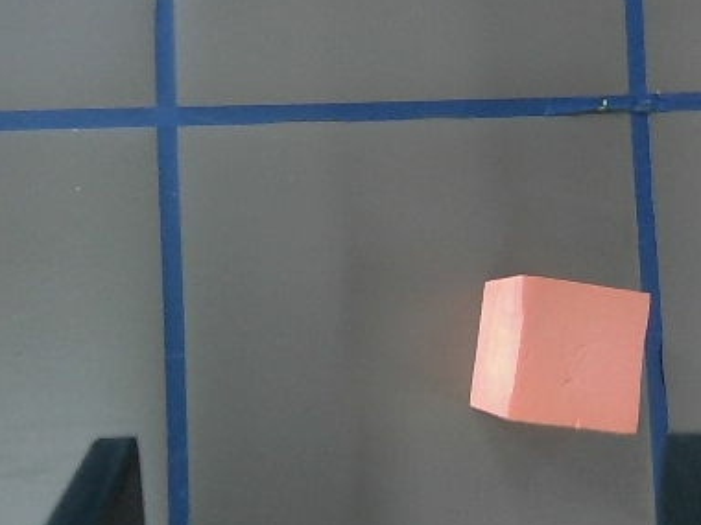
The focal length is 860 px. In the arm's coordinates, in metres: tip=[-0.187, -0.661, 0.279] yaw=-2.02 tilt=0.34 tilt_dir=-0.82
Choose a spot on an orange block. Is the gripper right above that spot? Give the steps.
Orange block: pixel (561, 343)
Going straight down, the gripper lands at: (306, 390)
Error right in the picture ≈ 0.106 m
Error up in the picture ≈ 0.021 m
Picture right, in the arm's axes = (cos(yaw), sin(yaw)) = (cos(-2.02), sin(-2.02)) = (-0.434, -0.901)
Picture up, in the arm's axes = (-sin(yaw), cos(yaw)) = (0.901, -0.434)
Move = error right * picture right + error up * picture up = 0.106 * (-0.434, -0.901) + 0.021 * (0.901, -0.434) = (-0.027, -0.105) m
Target = tip + move = (-0.187, -0.661) + (-0.027, -0.105) = (-0.214, -0.766) m
Length of the move = sqrt((-0.027)^2 + (-0.105)^2) = 0.108 m
Lined up (within 0.02 m)? 0.108 >= 0.02, so no
